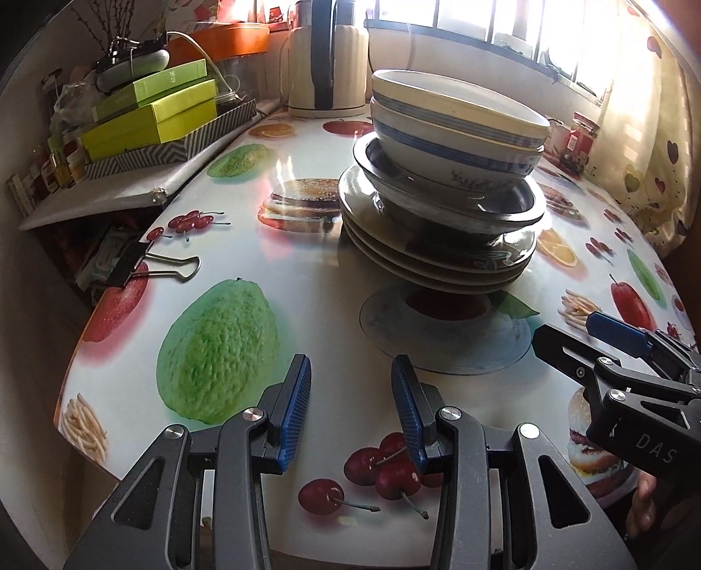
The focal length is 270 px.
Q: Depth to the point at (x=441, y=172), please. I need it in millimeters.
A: 118
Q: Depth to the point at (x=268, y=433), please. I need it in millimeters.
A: 73
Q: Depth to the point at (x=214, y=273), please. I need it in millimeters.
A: 165
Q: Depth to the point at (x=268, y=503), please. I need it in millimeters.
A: 86
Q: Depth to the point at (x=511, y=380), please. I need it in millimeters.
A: 124
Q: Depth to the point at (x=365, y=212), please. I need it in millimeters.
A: 151
